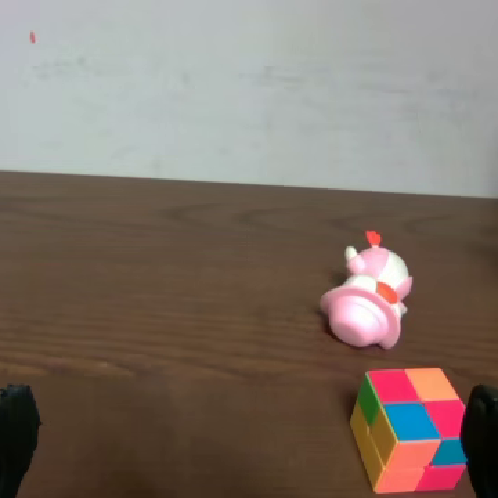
Tell me how far the end effector's fingertips are from the colour cube. A rough figure will do. Answer: 18 centimetres
How far laterally do the gripper fingers have to travel to be aligned with the white-and-pink duck toy? A rough figure will do. Answer: 9 centimetres right
Estimate how much forward motion is left before the fingertips come level with the white-and-pink duck toy. A rough figure will do. Answer: 22 centimetres
